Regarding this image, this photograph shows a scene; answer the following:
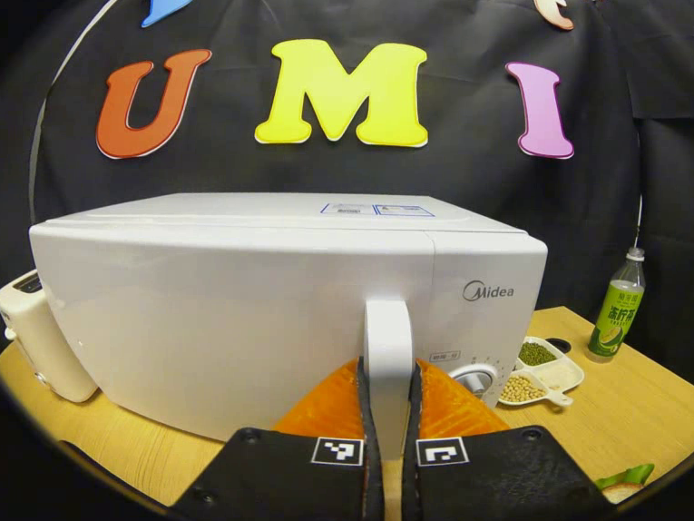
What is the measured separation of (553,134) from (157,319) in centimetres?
78.3

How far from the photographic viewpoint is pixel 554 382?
0.275 meters

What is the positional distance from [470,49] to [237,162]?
1.975 feet

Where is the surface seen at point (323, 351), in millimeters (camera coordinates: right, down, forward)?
(-14, 55, 148)

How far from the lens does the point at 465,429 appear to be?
0.252 feet

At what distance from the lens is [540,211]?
543 mm

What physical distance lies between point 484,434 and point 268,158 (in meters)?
0.573

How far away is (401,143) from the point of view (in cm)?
53.3

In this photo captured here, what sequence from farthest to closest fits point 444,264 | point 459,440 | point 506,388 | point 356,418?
point 506,388 > point 444,264 > point 356,418 > point 459,440

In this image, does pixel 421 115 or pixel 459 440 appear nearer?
pixel 459 440

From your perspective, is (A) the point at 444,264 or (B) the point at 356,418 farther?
(A) the point at 444,264

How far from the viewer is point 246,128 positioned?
1.637 ft

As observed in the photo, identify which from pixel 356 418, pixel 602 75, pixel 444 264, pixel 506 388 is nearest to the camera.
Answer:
pixel 356 418

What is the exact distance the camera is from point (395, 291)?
13.8cm

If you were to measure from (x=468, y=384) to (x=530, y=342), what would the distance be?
307 mm

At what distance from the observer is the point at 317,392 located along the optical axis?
0.367 feet

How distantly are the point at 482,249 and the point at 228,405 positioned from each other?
0.198 metres

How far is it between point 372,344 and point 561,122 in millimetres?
738

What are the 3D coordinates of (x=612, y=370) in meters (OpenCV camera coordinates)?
(0.383, 0.206, 0.266)

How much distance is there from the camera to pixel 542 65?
441 mm

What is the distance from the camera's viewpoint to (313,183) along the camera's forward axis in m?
0.547

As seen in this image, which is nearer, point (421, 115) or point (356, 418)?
point (356, 418)

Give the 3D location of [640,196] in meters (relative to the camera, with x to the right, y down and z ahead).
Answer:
(0.806, -0.187, 0.474)
